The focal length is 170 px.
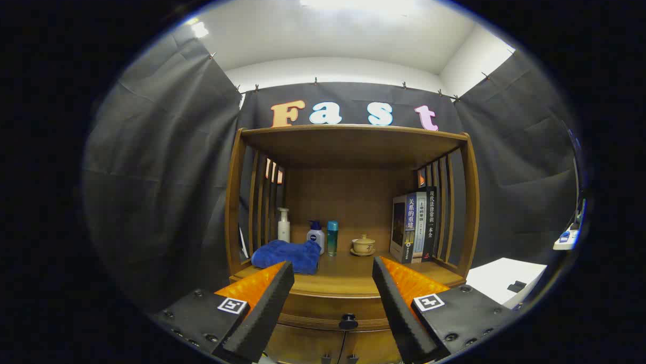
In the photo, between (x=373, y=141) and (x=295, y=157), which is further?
(x=295, y=157)

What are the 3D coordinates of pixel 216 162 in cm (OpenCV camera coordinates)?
(-73.1, -15.6, 99.9)

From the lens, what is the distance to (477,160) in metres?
0.90

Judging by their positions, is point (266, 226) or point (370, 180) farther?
point (370, 180)

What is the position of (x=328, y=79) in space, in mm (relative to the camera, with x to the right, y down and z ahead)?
(37, -1178, 1408)

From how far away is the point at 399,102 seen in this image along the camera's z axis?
3.902 ft

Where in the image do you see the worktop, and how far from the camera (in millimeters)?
[344, 274], 396 millimeters

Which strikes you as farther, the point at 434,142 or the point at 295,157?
the point at 295,157

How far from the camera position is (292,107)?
131.0 centimetres

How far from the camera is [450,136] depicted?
31.0 cm

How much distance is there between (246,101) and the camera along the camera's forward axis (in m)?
1.31

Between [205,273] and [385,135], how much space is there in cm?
124.9

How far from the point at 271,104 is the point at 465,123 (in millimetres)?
1769

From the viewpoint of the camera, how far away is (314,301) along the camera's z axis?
0.27 m

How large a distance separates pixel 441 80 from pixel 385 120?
1.37m

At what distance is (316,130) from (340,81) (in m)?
1.45

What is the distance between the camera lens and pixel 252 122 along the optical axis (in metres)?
1.33

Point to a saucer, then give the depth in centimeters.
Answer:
(358, 254), 55.1 centimeters

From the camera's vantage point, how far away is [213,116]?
935 mm
